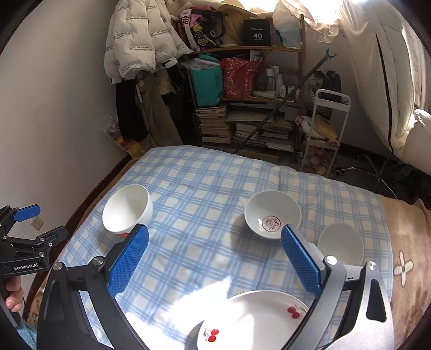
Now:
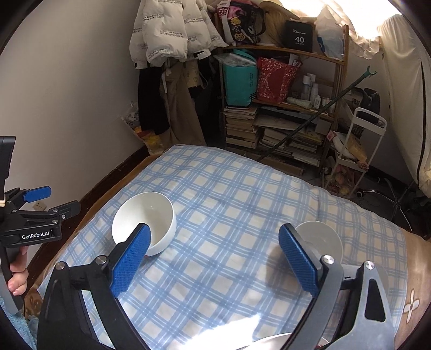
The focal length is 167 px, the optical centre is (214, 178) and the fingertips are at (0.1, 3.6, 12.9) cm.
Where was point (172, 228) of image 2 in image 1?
[148, 210]
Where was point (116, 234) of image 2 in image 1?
[107, 224]
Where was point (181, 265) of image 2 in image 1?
[159, 240]
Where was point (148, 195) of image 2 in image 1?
[129, 187]
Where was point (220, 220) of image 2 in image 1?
[190, 201]
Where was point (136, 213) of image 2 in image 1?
[122, 204]
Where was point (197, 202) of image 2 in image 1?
[171, 190]
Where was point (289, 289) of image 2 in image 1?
[255, 252]
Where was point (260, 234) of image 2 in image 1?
[224, 208]
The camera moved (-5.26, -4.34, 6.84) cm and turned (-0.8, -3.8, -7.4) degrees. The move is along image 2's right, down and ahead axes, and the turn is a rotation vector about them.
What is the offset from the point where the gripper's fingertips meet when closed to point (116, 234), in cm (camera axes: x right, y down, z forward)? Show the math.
In image 1: (107, 224)
Lens distortion: too large to triangulate
Depth ~ 26.9 cm
Right of the camera ~ -19.0 cm
Down from the camera ~ 10.9 cm
Offset = (right, down, depth) - fingertips = (-19.0, 10.9, 26.9) - (0.1, 3.6, 12.9) = (-19.1, 7.3, 14.0) cm
Would the fingertips close on that exact spot? no
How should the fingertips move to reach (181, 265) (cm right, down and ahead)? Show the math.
In image 1: (159, 240)
Lens distortion: too large to triangulate
Depth ~ 27.0 cm
Right of the camera ~ -6.0 cm
Down from the camera ~ 15.8 cm
Offset = (right, down, depth) - fingertips = (-6.0, 15.8, 27.0) - (0.1, 3.6, 12.9) = (-6.1, 12.2, 14.1) cm
Would the fingertips close on that exact spot? no
